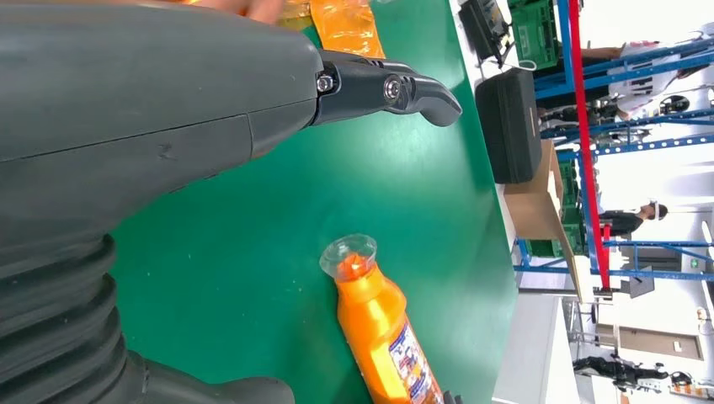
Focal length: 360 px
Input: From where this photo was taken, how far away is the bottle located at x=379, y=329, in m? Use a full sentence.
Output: The bottle located at x=379, y=329 lies at roughly 0.380 m from the camera.
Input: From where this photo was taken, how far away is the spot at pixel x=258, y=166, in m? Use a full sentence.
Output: The spot at pixel x=258, y=166 lies at roughly 0.341 m from the camera.
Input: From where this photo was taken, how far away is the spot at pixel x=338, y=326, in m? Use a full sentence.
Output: The spot at pixel x=338, y=326 lies at roughly 0.406 m from the camera.
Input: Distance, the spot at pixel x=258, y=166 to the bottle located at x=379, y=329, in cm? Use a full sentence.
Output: The segment joining the spot at pixel x=258, y=166 and the bottle located at x=379, y=329 has a length of 20.6 cm.
